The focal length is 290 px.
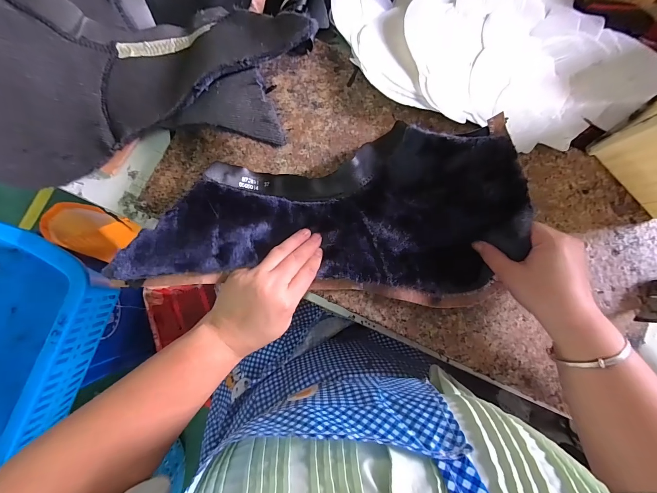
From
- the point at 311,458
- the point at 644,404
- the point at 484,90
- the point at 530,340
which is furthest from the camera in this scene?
the point at 484,90

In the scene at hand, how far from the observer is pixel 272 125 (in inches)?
12.38

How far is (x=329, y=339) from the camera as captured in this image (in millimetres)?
437

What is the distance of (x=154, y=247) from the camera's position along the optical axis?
0.27m

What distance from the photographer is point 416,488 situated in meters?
0.17

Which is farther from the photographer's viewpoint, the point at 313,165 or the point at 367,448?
the point at 313,165

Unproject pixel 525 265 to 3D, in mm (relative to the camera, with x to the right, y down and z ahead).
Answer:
(189, 19, 282)

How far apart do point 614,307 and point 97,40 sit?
0.69 m

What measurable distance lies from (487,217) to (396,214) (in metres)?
0.09

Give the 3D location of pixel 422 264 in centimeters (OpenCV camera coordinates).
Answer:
(10.3, 2.0, 32.0)

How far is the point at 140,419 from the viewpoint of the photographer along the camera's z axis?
0.24 metres

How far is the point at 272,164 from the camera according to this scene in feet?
1.17

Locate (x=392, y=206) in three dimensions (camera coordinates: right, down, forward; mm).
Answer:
(70, -44, 322)

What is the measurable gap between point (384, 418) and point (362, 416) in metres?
0.02

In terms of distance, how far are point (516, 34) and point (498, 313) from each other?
372 millimetres

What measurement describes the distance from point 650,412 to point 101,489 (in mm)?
425

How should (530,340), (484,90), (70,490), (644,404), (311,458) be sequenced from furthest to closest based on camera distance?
(484,90)
(530,340)
(644,404)
(70,490)
(311,458)

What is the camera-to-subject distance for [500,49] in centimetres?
38.3

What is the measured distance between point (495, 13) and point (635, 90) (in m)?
0.20

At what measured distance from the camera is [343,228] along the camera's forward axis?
32.3 cm

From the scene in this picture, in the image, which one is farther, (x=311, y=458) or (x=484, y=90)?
(x=484, y=90)

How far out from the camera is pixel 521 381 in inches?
12.60

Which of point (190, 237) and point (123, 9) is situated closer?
point (190, 237)
